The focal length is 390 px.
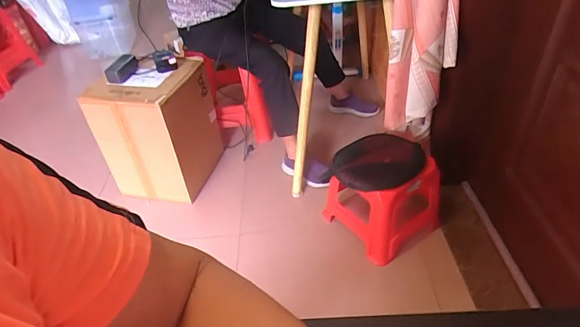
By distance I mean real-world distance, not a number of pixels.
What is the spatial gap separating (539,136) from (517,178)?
0.560 feet

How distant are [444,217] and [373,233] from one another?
38.6 centimetres

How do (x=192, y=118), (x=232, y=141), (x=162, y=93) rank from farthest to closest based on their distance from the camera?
(x=232, y=141) > (x=192, y=118) > (x=162, y=93)

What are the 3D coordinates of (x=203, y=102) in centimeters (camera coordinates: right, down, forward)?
(-36.3, -25.4, 162.7)

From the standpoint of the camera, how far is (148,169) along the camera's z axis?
1.555 m

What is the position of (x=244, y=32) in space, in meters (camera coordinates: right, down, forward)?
(-0.189, -0.545, 1.617)

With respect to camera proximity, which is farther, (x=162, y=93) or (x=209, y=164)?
(x=209, y=164)

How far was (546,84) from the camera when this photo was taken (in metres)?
1.027

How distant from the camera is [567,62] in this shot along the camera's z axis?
3.078ft

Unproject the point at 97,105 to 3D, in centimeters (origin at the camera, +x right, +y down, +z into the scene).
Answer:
(-68.8, -20.7, 138.7)

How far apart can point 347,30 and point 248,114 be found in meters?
0.875

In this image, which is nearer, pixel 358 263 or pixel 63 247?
pixel 63 247

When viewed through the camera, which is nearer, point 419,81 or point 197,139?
point 419,81

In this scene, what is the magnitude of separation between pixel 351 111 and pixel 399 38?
0.828 metres

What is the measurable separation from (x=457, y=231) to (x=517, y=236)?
0.667 feet

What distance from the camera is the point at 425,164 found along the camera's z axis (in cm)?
115.4

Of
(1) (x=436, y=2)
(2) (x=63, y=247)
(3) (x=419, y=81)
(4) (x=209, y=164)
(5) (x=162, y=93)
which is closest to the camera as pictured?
(2) (x=63, y=247)

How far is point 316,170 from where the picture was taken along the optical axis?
1.641m

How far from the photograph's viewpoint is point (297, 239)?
1.704 metres

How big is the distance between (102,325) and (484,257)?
1.359 m

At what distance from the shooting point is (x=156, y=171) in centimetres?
155.1

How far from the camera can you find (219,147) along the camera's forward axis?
1807 mm

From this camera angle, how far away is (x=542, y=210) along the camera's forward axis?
3.740 feet
